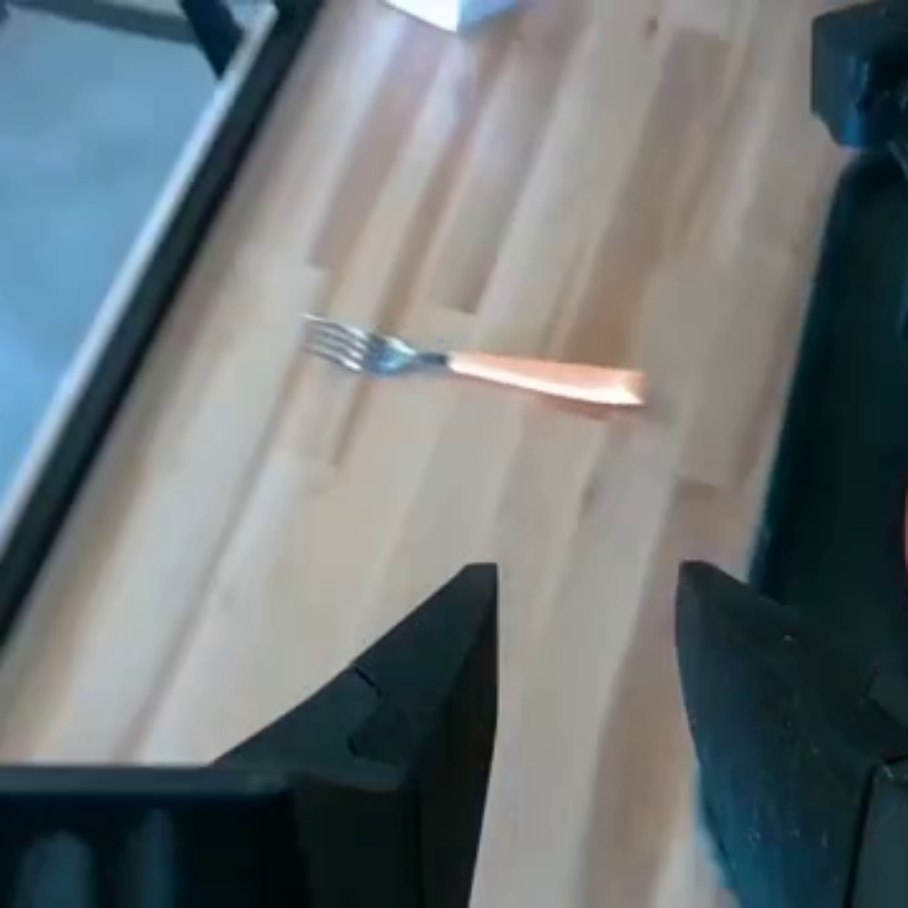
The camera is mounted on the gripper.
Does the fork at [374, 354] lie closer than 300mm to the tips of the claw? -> No
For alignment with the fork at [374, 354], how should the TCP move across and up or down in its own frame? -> Left 99mm, down 51mm
